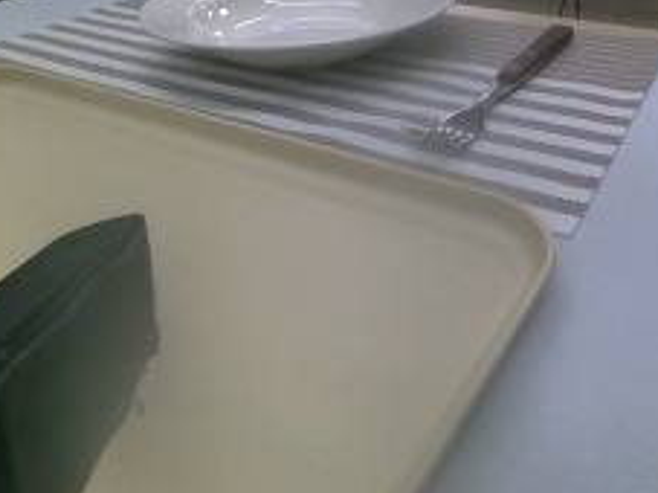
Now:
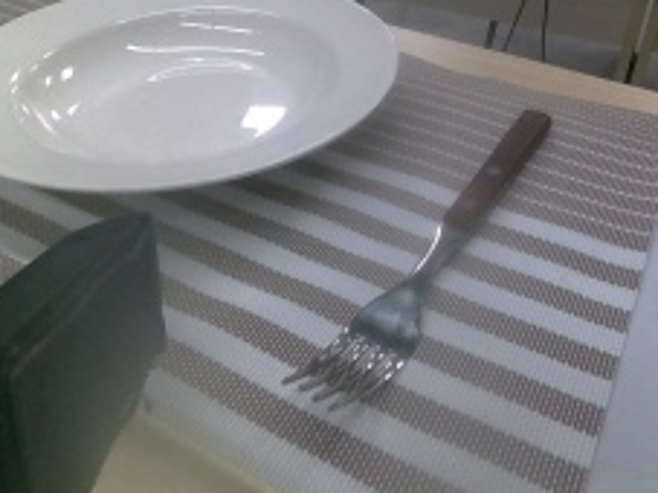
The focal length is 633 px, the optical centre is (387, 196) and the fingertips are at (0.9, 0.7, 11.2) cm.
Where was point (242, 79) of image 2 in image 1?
[346, 14]
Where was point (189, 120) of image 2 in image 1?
[309, 37]
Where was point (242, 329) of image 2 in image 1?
[360, 129]
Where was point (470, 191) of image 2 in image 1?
[515, 61]
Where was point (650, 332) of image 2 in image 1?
[644, 127]
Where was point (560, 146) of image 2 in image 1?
[581, 48]
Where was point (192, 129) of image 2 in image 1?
[312, 35]
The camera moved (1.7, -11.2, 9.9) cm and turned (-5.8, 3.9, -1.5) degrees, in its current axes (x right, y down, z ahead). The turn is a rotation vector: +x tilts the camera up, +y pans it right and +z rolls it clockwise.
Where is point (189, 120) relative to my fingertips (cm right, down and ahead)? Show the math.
In image 1: (309, 37)
Lens distortion: small
Without the rotation = (309, 37) rotated by (5.8, -3.9, 1.5) degrees = (267, -38)
Disparity in y = -38 - 120 = -158 px
Pixels from centre = -38 - 196 = -234 px
Depth = (focal length * move down - pixels from centre * move ahead) / disparity = (633 * (-11.2) - (-234) * 9.9) / (-158) = (-7089.6 - (-2316.6)) / (-158) = -4773 / (-158) = 30.2 cm
Right of the camera = (x - centre x) * depth / focal length = (189 - 387) * 30.2 / 633 = -9.4 cm
Down from the camera = (y - centre y) * depth / focal length = (120 - 196) * 30.2 / 633 = -3.6 cm
From the fingertips = (right, down, depth) - fingertips = (-9.4, -3.6, 30.2) - (0.9, 0.7, 11.2) = (-10.3, -4.3, 19.0) cm
Between the fingers? no
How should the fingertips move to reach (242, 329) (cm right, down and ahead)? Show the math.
In image 1: (360, 129)
Lens distortion: small
Without the rotation = (360, 129) rotated by (5.8, -3.9, 1.5) degrees = (318, 61)
Disparity in y = 61 - 329 = -268 px
Pixels from centre = 61 - 196 = -135 px
Depth = (focal length * move down - pixels from centre * move ahead) / disparity = (633 * (-11.2) - (-135) * 9.9) / (-268) = (-7089.6 - (-1336.5)) / (-268) = -5753.1 / (-268) = 21.5 cm
Right of the camera = (x - centre x) * depth / focal length = (242 - 387) * 21.5 / 633 = -4.9 cm
Down from the camera = (y - centre y) * depth / focal length = (329 - 196) * 21.5 / 633 = 4.5 cm
From the fingertips = (right, down, depth) - fingertips = (-4.9, 4.5, 21.5) - (0.9, 0.7, 11.2) = (-5.8, 3.8, 10.3) cm
Between the fingers? no
